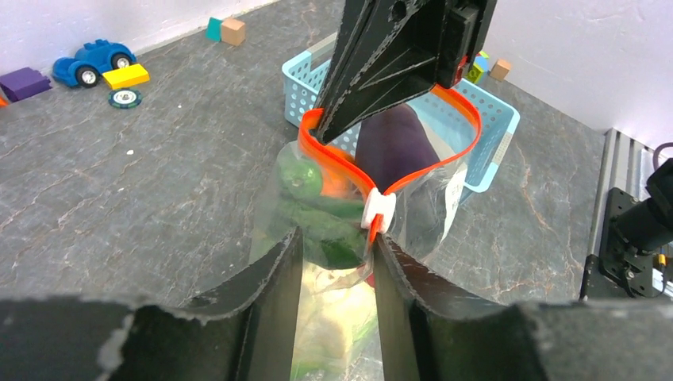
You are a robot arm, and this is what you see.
Has point [21, 22] got more than 200 millimeters of space between it and the camera?
Yes.
Give the depth of point [644, 29] relative to the camera. I need it in mm.
Roughly 597 millimeters.
Camera distance of point [607, 210] in mm?
Roughly 545 millimeters.
So is point [498, 202] further from the camera than 370 millimeters, would you say?
Yes.
